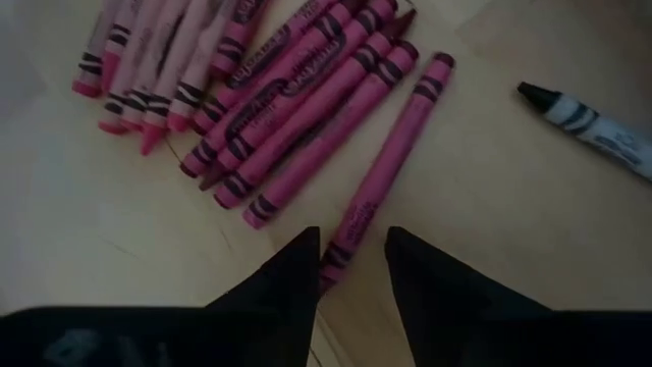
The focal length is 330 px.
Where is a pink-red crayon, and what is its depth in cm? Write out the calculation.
Position in the image: (394, 66)
Edges: (249, 224), (413, 46)
Apparent span = √((413 - 249)² + (224 - 46)²) = 242 px
True span ≈ 7.6 cm
Depth = focal length × true span / apparent span = 330 × 7.6 / 242 = 10.4 cm
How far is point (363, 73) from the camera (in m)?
0.105
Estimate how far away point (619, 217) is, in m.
0.095
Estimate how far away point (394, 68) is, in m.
0.101
